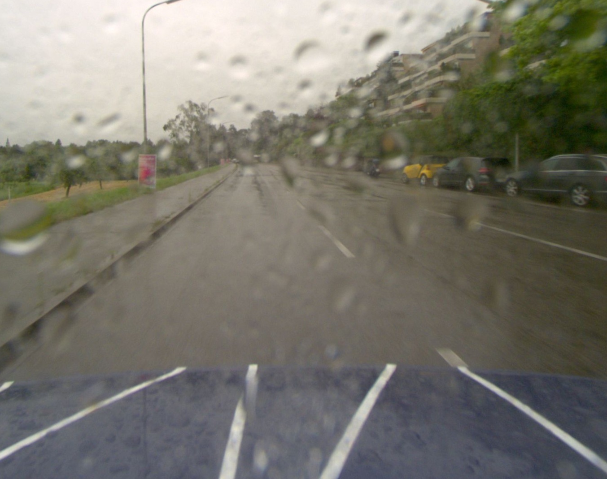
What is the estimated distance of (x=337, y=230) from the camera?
30.3 feet

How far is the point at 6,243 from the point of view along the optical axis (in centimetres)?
684

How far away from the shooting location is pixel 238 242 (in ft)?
26.3

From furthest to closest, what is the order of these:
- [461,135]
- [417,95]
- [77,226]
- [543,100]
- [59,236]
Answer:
[417,95] → [461,135] → [543,100] → [77,226] → [59,236]

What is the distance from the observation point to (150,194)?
16.7 m

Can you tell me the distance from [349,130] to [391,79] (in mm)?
29655

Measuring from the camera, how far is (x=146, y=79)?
663 inches

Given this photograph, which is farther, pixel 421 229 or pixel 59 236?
pixel 421 229

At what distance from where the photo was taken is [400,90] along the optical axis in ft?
211

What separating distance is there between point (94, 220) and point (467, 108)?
1982 centimetres

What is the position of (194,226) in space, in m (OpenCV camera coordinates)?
(-2.79, -0.33, 10.14)

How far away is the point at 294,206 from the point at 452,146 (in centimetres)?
1581

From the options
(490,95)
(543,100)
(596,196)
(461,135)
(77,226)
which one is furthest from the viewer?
(461,135)

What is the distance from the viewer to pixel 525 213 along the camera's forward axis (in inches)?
456

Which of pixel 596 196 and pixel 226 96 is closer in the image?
pixel 596 196

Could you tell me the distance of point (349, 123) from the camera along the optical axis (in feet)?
158

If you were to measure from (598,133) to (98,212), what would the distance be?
68.2 feet

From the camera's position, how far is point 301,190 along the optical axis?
19.5 m

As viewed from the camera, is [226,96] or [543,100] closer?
[543,100]

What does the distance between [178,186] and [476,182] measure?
578 inches

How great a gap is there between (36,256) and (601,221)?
11677 millimetres

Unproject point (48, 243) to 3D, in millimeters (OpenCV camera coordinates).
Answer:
(-4805, 106, 7308)

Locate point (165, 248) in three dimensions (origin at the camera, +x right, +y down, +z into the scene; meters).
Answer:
(-2.67, 0.17, 7.74)
